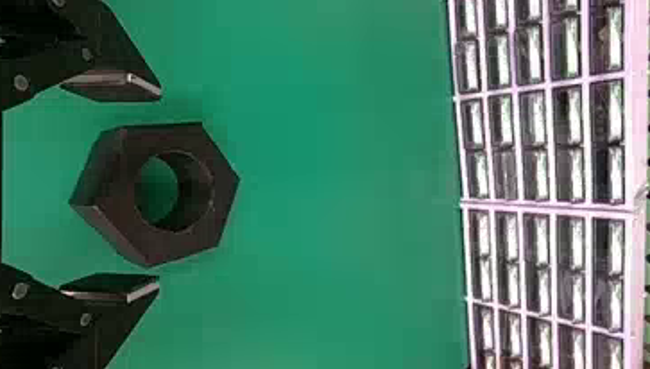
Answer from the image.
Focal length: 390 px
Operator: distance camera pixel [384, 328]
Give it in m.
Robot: 0.479m
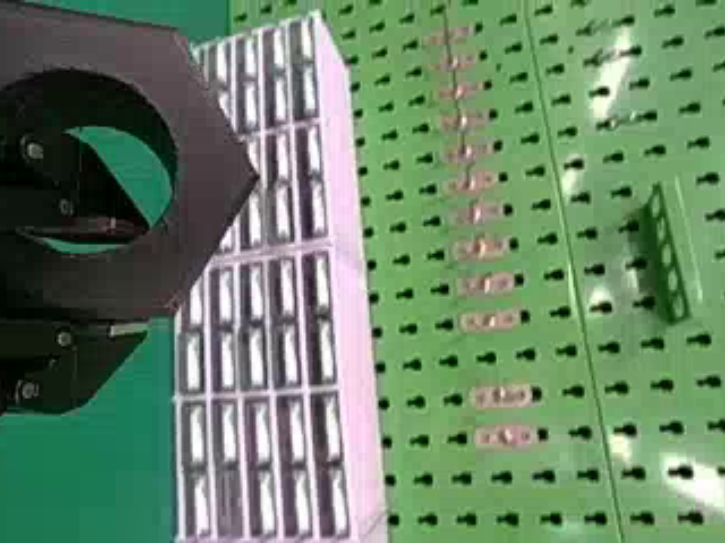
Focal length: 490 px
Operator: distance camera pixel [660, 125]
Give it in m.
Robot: 0.655m
